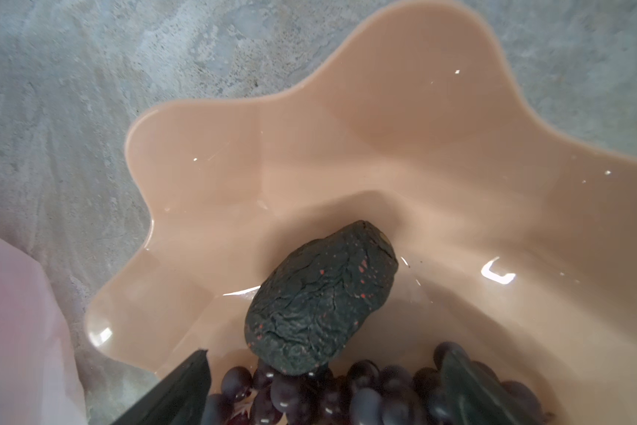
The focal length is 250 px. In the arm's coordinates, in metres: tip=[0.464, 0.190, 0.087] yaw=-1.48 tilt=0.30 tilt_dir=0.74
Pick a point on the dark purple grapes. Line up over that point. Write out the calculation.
Dark purple grapes: pixel (336, 400)
Spot straight below the gripper: (339, 333)
Error right in the picture ≈ -0.001 m
Error up in the picture ≈ -0.044 m
Picture right, in the arm's axes = (cos(yaw), sin(yaw)) = (cos(-1.48), sin(-1.48)) = (0.091, -0.996)
Picture up, in the arm's axes = (-sin(yaw), cos(yaw)) = (0.996, 0.091)
Move = error right × picture right + error up × picture up = -0.001 × (0.091, -0.996) + (-0.044) × (0.996, 0.091) = (-0.044, -0.003) m
Target = tip + move = (0.464, 0.190) + (-0.044, -0.003) = (0.420, 0.187) m
Length of the move = √((-0.044)² + (-0.003)²) = 0.044 m
Lined up to begin with (within 0.02 m)? 0.044 ≥ 0.02, so no
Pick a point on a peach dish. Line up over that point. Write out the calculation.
Peach dish: pixel (336, 134)
Spot straight below the gripper: (339, 333)
Error right in the picture ≈ -0.004 m
Error up in the picture ≈ 0.081 m
Picture right, in the arm's axes = (cos(yaw), sin(yaw)) = (cos(-1.48), sin(-1.48)) = (0.091, -0.996)
Picture up, in the arm's axes = (-sin(yaw), cos(yaw)) = (0.996, 0.091)
Move = error right × picture right + error up × picture up = -0.004 × (0.091, -0.996) + 0.081 × (0.996, 0.091) = (0.080, 0.011) m
Target = tip + move = (0.464, 0.190) + (0.080, 0.011) = (0.544, 0.201) m
Length of the move = √(0.080² + 0.011²) = 0.081 m
Lined up to begin with (within 0.02 m)? 0.081 ≥ 0.02, so no
